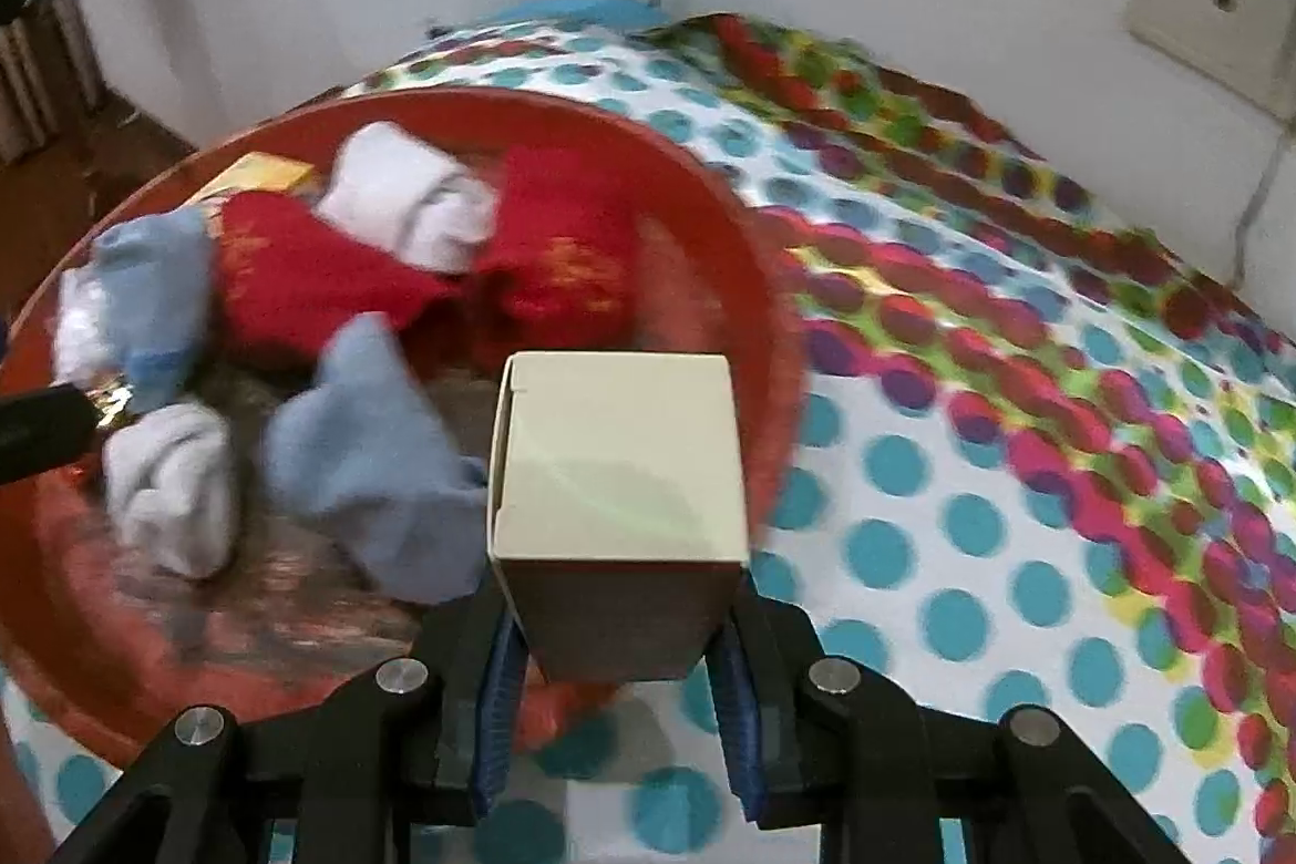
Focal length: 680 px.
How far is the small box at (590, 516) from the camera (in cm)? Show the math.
Real span ≈ 2.8 cm
Endpoints: (487, 516), (744, 516)
Span in pixels = 744 − 487 = 257 px
Depth = focal length × real span / span in pixels = 680 × 2.8 / 257 = 7.4 cm
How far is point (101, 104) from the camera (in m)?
1.858
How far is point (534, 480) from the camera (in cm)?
7.4
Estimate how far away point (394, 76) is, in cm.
38.5
